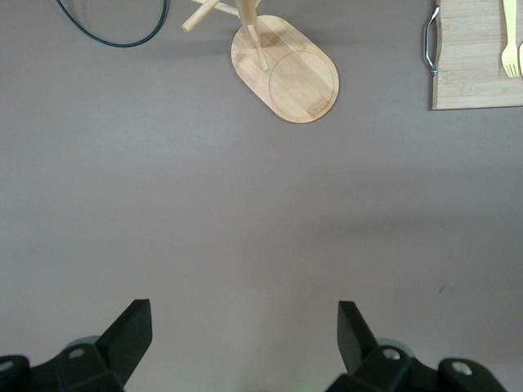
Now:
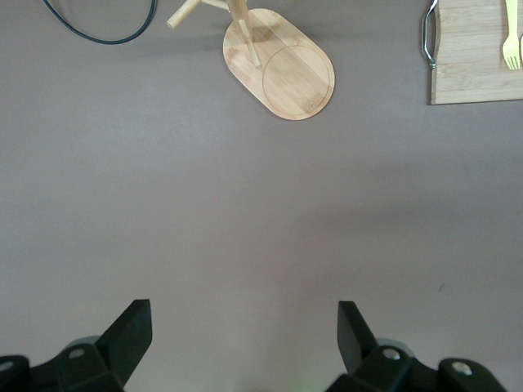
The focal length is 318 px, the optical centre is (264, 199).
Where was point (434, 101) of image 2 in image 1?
[435, 107]
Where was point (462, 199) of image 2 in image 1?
[462, 203]
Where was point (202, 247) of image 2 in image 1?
[206, 246]
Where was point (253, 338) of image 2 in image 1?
[255, 337]
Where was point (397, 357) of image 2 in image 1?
on the gripper
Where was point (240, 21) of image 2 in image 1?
[249, 27]
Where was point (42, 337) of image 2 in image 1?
[46, 333]
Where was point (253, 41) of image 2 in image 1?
[261, 46]
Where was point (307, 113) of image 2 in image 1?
[312, 117]
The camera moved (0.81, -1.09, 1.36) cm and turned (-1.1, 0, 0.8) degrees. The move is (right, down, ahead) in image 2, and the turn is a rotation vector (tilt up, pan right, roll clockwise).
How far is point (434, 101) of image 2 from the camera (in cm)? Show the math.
Same point in image 1: (435, 107)
Lens distortion: small
With the camera's turn undone = (435, 107) rotated by (1.1, 0, -0.8) degrees = (435, 98)
Shift in y = 98 - 101 = -3 px, too small to triangulate
Depth ≈ 56.3 cm
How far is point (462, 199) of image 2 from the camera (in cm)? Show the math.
Same point in image 1: (462, 203)
Lens distortion: small
With the camera's turn undone = (462, 203) rotated by (1.1, 0, -0.8) degrees = (462, 194)
Shift in y = 194 - 199 = -5 px, too small to triangulate
Depth ≈ 60.4 cm
